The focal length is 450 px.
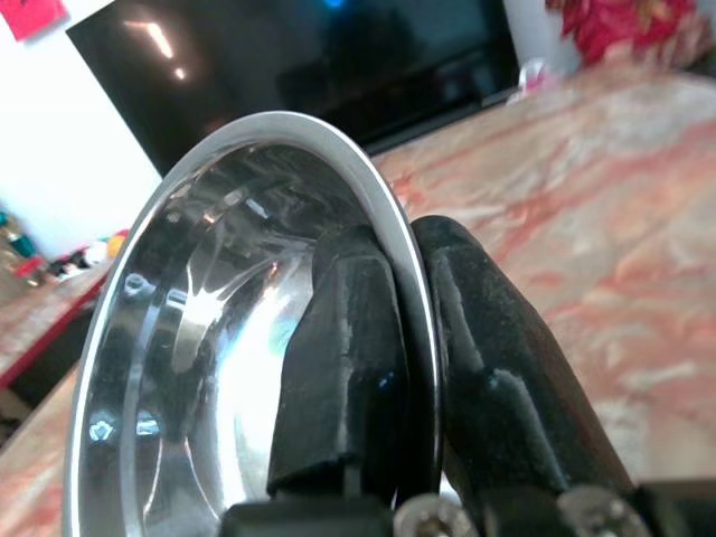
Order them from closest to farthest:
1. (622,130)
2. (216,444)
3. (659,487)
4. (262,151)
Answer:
1. (659,487)
2. (262,151)
3. (216,444)
4. (622,130)

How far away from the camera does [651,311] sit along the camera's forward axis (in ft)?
0.947

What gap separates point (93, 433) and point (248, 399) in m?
0.053

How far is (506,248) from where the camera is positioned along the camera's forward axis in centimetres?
42.1

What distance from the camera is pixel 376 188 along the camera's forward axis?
8.4 cm

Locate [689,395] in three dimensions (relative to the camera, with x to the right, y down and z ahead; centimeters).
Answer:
(17.6, 6.9, 23.6)

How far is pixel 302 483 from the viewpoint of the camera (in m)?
0.063

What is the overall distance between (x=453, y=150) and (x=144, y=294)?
0.644 m

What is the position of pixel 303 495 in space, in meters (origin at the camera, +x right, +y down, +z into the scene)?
(-0.007, 0.032, 0.063)

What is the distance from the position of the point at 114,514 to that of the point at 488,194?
48.1 cm

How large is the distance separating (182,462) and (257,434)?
0.028 m

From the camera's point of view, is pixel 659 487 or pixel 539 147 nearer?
pixel 659 487

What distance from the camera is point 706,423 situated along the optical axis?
22.1 centimetres

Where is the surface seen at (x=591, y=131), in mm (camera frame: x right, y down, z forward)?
(293, -165, 557)

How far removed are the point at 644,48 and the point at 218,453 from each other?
122.1 cm

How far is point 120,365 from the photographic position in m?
0.163

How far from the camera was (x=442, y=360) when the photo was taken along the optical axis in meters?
0.063

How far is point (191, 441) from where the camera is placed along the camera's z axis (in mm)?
159

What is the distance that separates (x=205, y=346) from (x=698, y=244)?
33.7 centimetres

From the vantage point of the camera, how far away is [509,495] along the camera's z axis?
2.21 inches

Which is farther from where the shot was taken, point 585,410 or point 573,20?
point 573,20

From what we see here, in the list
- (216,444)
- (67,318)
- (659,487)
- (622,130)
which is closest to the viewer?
(659,487)

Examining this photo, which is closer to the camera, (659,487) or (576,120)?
(659,487)
